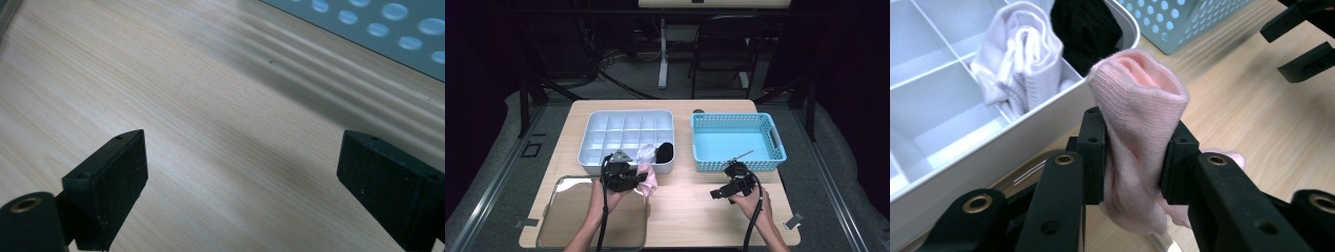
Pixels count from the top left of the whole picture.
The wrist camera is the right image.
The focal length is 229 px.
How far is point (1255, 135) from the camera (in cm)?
25.0
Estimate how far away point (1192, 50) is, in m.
0.298
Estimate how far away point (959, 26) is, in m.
0.225
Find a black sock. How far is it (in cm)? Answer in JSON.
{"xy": [1083, 27], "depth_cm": 16.4}
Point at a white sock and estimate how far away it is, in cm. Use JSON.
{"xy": [1020, 58], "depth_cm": 15.7}
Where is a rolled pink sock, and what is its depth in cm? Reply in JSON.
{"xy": [1137, 120], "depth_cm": 8.0}
